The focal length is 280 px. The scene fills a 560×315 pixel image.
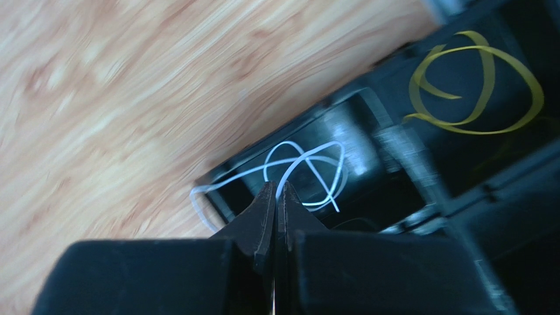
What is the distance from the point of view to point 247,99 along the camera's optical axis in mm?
288

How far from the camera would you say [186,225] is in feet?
1.038

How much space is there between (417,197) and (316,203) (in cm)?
10.2

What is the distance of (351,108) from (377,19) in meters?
0.086

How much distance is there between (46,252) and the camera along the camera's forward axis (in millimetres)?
337

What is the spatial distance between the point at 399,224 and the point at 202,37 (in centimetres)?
24.9

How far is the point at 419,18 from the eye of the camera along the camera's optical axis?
0.862 feet

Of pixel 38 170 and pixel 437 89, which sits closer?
pixel 437 89

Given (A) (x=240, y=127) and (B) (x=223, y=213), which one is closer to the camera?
(B) (x=223, y=213)

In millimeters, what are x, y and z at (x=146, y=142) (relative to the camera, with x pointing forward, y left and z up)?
(305, 140, 15)

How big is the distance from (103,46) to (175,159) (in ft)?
0.453

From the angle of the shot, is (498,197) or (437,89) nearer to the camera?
(498,197)

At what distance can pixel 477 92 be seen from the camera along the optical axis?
10.42 inches

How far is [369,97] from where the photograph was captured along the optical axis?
0.198 metres

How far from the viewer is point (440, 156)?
10.87 inches

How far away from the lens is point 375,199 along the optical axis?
28.1 centimetres

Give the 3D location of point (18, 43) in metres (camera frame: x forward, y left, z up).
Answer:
(0.298, 0.275, 0.121)

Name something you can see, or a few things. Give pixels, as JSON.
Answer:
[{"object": "white cable", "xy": [309, 163]}, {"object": "yellow cable", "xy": [477, 85]}]
